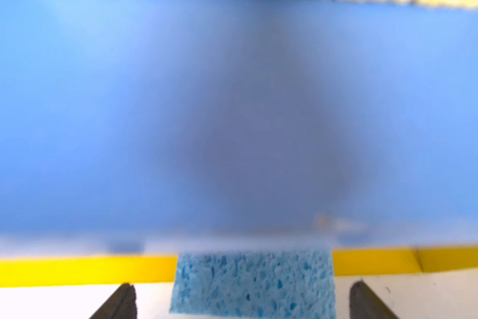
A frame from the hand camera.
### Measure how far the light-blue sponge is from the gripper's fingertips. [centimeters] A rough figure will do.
The gap between the jaw tips and the light-blue sponge is about 4 cm.

